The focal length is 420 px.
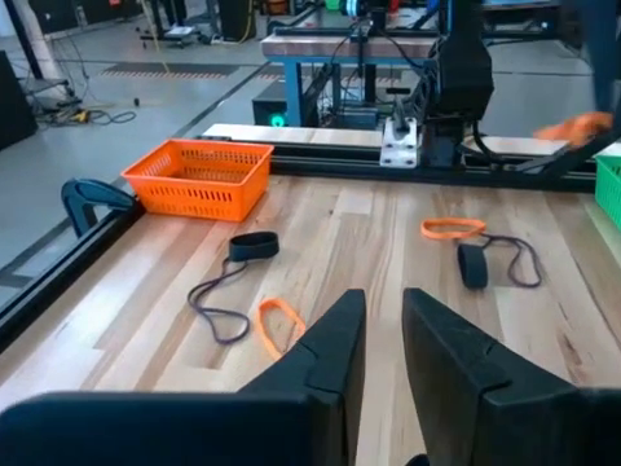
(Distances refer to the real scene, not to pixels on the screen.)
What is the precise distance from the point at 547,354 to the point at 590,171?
331 mm

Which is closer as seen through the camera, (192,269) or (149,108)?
(192,269)

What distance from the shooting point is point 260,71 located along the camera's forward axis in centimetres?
453.9

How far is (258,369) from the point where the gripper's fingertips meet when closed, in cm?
24.5

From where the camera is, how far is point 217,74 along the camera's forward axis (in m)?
4.551

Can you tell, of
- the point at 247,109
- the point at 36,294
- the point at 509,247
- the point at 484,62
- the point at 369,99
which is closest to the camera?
the point at 36,294

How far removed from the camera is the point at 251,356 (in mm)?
341

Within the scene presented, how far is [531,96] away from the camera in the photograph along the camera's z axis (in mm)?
3354

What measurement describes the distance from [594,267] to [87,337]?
479mm

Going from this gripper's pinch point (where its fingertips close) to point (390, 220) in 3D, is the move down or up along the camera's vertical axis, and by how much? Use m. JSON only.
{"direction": "up", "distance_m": 0.035}

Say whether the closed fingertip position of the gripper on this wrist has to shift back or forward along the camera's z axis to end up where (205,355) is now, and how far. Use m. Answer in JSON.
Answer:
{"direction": "forward", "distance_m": 0.237}

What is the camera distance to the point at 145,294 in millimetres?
413

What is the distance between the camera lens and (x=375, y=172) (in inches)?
22.57

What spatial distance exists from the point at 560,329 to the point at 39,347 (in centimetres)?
43.7

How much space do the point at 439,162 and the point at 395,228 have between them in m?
0.140

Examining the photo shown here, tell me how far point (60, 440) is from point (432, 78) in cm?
53.0

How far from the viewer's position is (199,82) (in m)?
4.335

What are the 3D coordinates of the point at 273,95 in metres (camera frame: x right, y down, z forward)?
(-0.185, -0.715, 2.207)

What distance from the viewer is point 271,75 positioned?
4.419 meters

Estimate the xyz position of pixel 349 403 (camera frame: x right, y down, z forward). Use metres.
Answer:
(0.006, 0.025, 0.062)

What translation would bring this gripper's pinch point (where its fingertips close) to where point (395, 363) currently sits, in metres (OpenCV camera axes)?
(0.046, 0.082, 0.215)

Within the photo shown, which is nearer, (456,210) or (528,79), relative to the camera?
(456,210)

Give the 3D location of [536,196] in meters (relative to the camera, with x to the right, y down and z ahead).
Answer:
(0.292, -0.048, 0.516)

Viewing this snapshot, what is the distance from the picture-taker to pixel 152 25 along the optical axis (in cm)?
556.1

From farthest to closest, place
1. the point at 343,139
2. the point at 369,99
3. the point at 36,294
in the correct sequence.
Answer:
the point at 369,99 > the point at 343,139 > the point at 36,294

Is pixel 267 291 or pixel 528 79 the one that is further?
pixel 528 79

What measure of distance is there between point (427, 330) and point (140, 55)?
5.997 m
